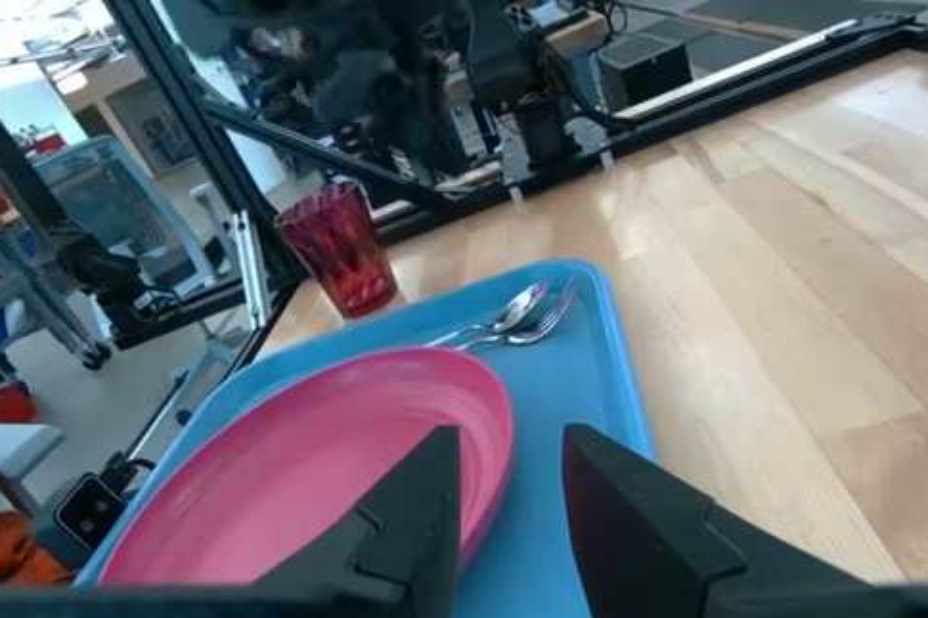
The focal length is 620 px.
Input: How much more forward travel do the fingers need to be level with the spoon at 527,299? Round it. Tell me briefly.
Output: The spoon at 527,299: 0.36 m.
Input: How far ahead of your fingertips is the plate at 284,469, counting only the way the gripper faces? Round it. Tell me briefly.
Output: 0.26 m ahead.
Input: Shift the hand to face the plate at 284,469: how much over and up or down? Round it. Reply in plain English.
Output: Needs 0.13 m to the left and 0.17 m down to point at the plate at 284,469.
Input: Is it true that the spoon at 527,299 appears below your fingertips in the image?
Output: No.
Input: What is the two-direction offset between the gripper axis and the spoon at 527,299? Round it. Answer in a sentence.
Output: The in-plane displacement from the gripper axis to the spoon at 527,299 amounts to 0.04 m to the right and 0.08 m down.
